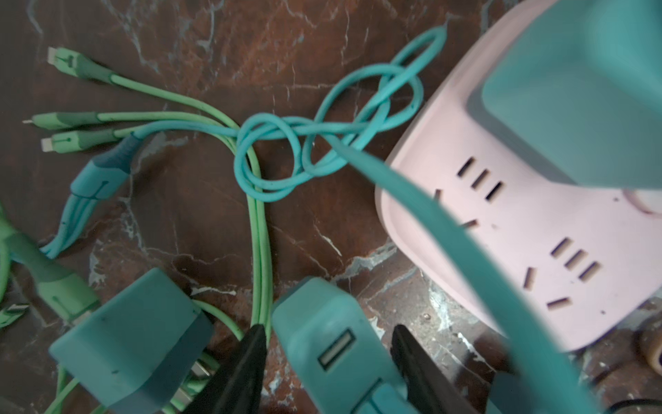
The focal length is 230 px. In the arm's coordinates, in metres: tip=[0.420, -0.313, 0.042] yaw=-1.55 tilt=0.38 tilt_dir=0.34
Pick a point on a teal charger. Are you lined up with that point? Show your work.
Teal charger: pixel (132, 351)
Spot straight below the gripper: (327, 340)
Offset right in the image ~ -0.077 m
Offset up in the image ~ -0.002 m
Image right, in the arm's axes = (cos(yaw), sin(yaw)) = (cos(-1.55), sin(-1.55)) = (0.021, -1.000)
Image up, in the arm's axes = (-sin(yaw), cos(yaw)) = (1.000, 0.021)
Move = offset right * image right + offset up * image up = -0.077 * (0.021, -1.000) + (-0.002) * (1.000, 0.021) = (-0.004, 0.077) m
Target = tip + move = (0.420, -0.313) + (-0.004, 0.077) = (0.416, -0.236) m
Length of the move = sqrt((-0.004)**2 + 0.077**2) = 0.077 m
Lined up (within 0.02 m)? 0.077 >= 0.02, so no
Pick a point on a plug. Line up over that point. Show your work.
Plug: pixel (72, 62)
Spot straight below the gripper: (327, 340)
Offset right in the image ~ -0.131 m
Offset up in the image ~ 0.115 m
Image right, in the arm's axes = (cos(yaw), sin(yaw)) = (cos(-1.55), sin(-1.55)) = (0.021, -1.000)
Image up, in the arm's axes = (-sin(yaw), cos(yaw)) = (1.000, 0.021)
Move = offset right * image right + offset up * image up = -0.131 * (0.021, -1.000) + 0.115 * (1.000, 0.021) = (0.112, 0.133) m
Target = tip + move = (0.420, -0.313) + (0.112, 0.133) = (0.532, -0.180) m
Length of the move = sqrt(0.112**2 + 0.133**2) = 0.174 m
Lined up before the move (within 0.02 m)? 0.174 >= 0.02, so no
